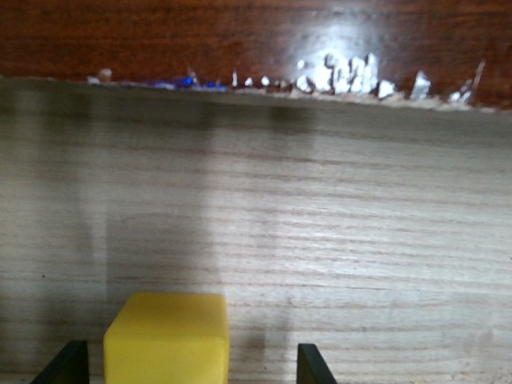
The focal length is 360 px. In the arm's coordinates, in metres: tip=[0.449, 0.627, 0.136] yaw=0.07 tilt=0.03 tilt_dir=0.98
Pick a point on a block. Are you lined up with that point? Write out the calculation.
Block: at (167, 341)
Going straight down, the gripper lands at: (196, 352)
Gap right in the picture: about -0.010 m
Gap up in the picture: about 0.017 m
Picture right, in the arm's axes = (cos(yaw), sin(yaw)) = (cos(0.07), sin(0.07)) = (0.998, 0.070)
Picture up, in the arm's axes = (-sin(yaw), cos(yaw)) = (-0.070, 0.998)
Move = gap right * picture right + gap up * picture up = -0.010 * (0.998, 0.070) + 0.017 * (-0.070, 0.998) = (-0.011, 0.016) m
Target = tip + move = (0.449, 0.627) + (-0.011, 0.016) = (0.438, 0.643) m
Length of the move = sqrt((-0.011)^2 + 0.016^2) = 0.019 m
Lined up (within 0.02 m)? 0.019 < 0.02, so yes
